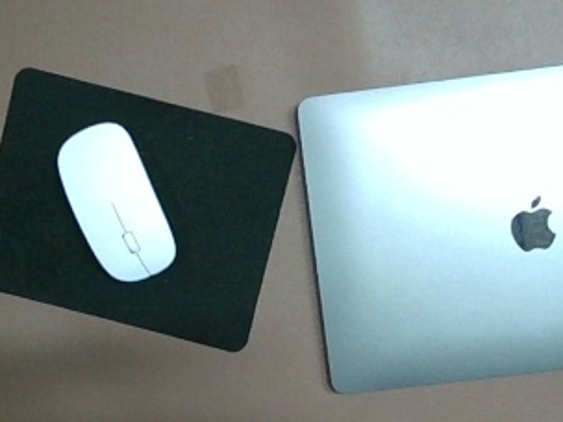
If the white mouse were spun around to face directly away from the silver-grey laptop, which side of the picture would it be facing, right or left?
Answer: left
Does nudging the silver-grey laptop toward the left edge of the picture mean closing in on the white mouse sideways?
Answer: yes
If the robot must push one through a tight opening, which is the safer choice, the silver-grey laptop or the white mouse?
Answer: the white mouse
